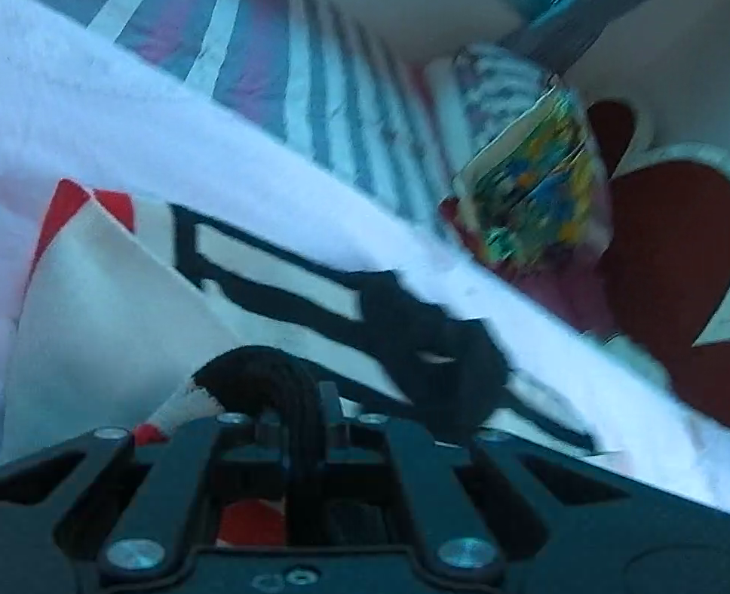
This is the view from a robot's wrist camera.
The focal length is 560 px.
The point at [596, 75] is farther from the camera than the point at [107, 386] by 1.621 m.
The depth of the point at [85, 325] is 0.174 m.
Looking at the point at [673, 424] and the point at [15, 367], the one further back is the point at [673, 424].
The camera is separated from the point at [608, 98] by 1.825 m.
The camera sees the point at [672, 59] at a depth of 1.699 m.
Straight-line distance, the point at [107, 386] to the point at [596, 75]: 2.051 m.
